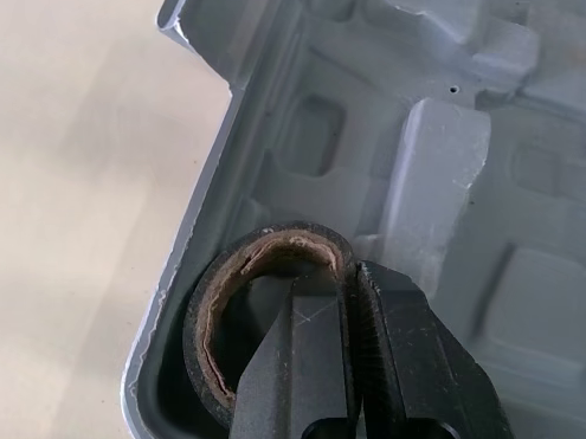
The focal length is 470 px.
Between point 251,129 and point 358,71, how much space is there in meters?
0.038

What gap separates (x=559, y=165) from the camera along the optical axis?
126 millimetres

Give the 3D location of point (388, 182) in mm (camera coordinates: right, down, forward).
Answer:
(23, -9, 115)

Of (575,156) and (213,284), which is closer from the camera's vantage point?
(213,284)

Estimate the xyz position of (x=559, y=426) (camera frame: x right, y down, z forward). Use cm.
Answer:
(6.1, 4.7, 10.2)

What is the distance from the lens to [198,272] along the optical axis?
9.8 centimetres

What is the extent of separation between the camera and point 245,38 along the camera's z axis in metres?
0.112

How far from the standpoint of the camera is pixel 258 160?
0.372ft

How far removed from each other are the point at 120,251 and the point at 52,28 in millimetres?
70

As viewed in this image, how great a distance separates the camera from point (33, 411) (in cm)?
10.0

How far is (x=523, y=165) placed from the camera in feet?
0.411

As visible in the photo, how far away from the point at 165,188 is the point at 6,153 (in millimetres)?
42

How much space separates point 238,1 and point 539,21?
0.302 ft

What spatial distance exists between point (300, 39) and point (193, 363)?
0.285ft

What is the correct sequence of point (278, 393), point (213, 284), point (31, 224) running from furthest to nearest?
point (31, 224)
point (213, 284)
point (278, 393)

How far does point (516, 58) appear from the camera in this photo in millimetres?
128

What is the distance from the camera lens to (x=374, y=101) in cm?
12.6

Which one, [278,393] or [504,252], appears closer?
[278,393]

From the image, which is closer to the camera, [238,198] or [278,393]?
[278,393]

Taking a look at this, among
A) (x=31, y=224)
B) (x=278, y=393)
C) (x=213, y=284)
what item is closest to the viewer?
(x=278, y=393)

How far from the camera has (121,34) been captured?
0.136 metres

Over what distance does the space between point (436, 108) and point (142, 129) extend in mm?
76

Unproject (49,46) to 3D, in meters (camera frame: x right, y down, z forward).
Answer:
(-0.068, -0.048, 0.133)
